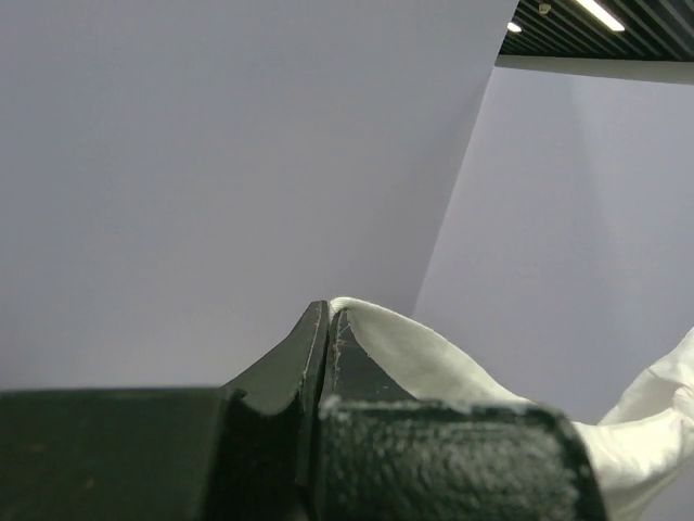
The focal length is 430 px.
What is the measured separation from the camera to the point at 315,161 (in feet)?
2.83

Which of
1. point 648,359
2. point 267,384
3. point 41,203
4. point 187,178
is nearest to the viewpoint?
point 267,384

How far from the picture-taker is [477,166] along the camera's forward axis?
1096mm

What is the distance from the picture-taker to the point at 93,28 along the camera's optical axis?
56.9 cm

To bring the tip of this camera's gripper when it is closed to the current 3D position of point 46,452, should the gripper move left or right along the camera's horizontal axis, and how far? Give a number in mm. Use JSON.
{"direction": "left", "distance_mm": 17}

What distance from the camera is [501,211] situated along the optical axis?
104.5cm

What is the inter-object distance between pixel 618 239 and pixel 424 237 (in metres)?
0.46

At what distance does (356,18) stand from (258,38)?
0.20 meters

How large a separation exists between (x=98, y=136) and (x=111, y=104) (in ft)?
0.17

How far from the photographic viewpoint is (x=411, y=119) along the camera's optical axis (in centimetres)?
95.1

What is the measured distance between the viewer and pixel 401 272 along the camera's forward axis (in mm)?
1177

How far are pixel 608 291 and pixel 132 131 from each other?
922mm

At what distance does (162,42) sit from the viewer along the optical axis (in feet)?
2.04

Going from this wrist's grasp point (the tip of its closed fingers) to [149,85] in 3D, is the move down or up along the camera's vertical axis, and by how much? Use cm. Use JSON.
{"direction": "up", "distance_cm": 28.9}

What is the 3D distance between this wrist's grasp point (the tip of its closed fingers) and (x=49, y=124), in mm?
639

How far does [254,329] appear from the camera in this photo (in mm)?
980

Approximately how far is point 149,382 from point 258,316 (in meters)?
0.27

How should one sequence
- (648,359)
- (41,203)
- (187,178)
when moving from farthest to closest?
(648,359), (187,178), (41,203)

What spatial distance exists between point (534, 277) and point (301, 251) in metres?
0.54

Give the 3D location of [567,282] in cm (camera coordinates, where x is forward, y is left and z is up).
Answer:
(92.1, -48.5, -3.7)

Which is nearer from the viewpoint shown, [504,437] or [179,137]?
[504,437]

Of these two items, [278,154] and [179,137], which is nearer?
[179,137]

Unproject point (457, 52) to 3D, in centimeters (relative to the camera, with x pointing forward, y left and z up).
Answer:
(93.4, -24.8, 46.9)

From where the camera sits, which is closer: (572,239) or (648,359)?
(648,359)

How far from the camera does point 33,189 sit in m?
0.62

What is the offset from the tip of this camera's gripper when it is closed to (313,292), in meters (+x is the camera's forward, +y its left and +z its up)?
(0.879, 0.069, -0.048)

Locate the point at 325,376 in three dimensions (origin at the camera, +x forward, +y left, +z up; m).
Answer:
(0.090, 0.004, -0.023)
